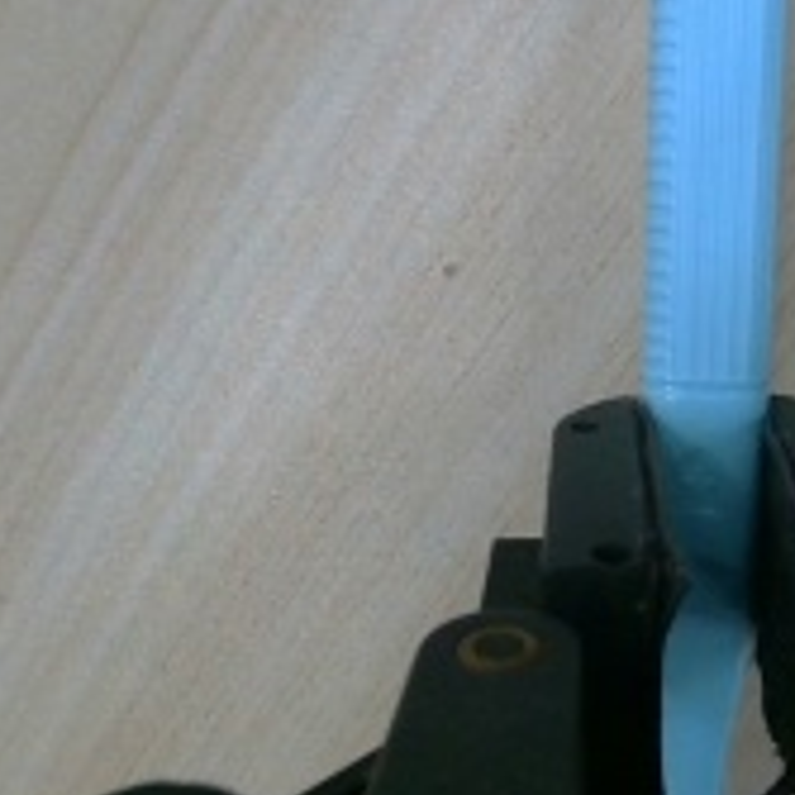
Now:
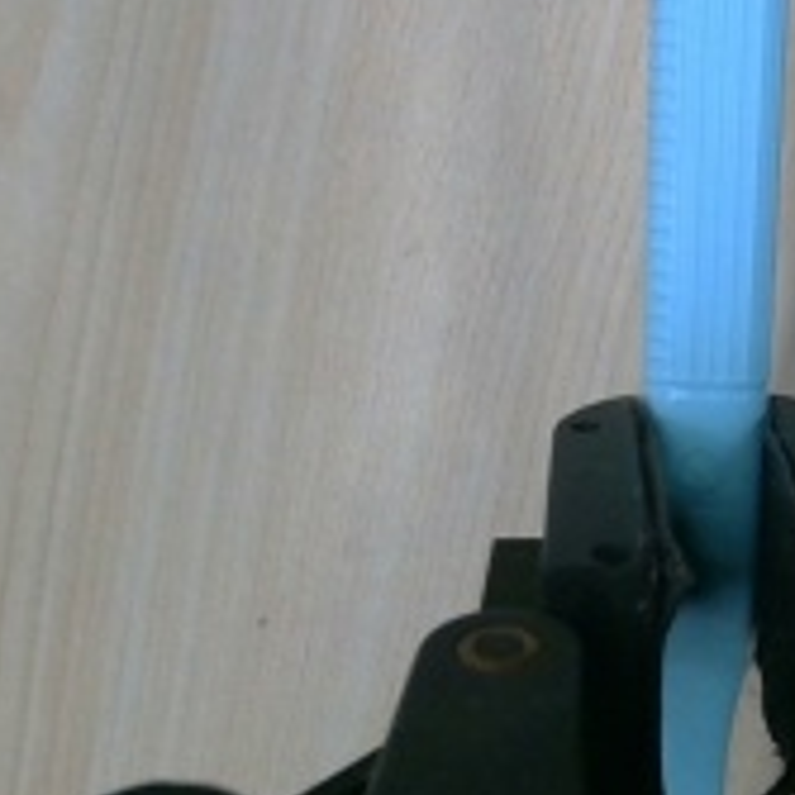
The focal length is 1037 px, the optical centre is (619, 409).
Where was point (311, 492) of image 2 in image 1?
[574, 148]
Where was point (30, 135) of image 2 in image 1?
out of view
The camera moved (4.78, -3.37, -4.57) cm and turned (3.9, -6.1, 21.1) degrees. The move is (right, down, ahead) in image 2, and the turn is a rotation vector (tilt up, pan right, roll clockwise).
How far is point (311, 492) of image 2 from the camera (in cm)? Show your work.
In image 1: (574, 148)
Lens distortion: small
Corrected for the turn = (574, 148) rotated by (-3.9, 6.1, -21.1) degrees = (605, 234)
Shift in x = 605 − 311 = 294 px
Pixels from centre = 605 − 619 = -14 px
Depth = (focal length × move right − pixels from centre × move ahead) / shift = (1037 × 4.78 − (-14) × (-4.57)) / 294 = (4956.86 − 63.98) / 294 = 4892.88 / 294 = 16.6 cm
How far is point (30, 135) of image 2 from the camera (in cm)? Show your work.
In image 1: out of view, so can't triangulate
Depth ≈ 16.2 cm
